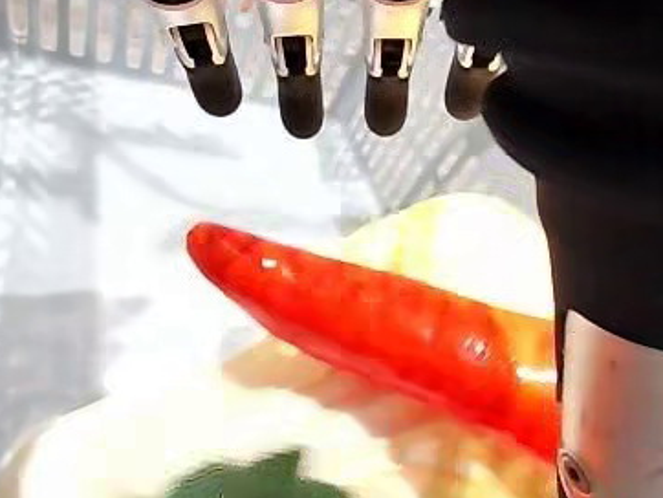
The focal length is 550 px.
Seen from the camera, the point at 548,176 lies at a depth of 62mm.
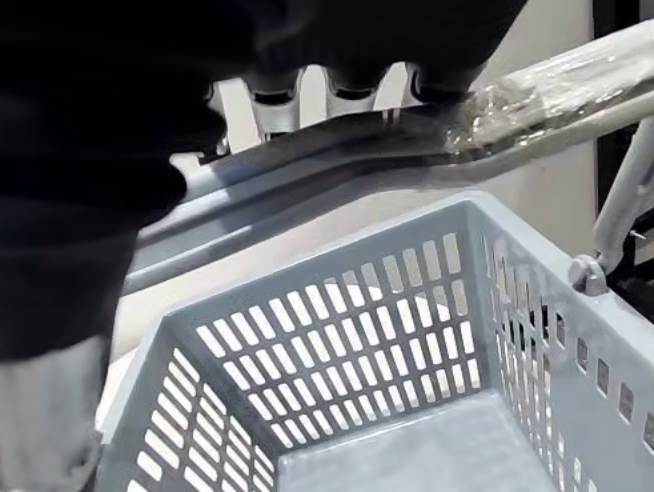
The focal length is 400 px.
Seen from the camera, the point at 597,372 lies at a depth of 201mm.
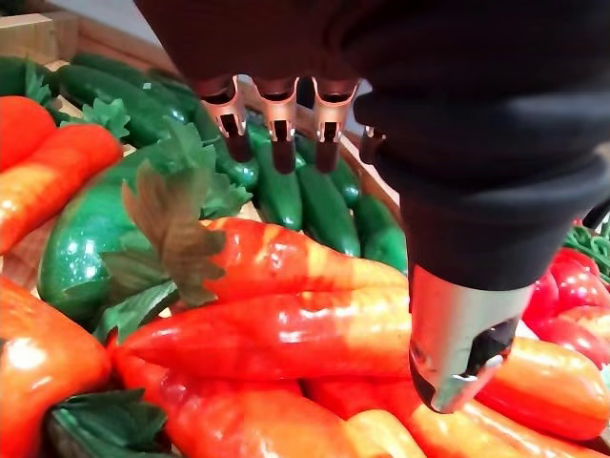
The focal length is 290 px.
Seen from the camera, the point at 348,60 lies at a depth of 62mm.
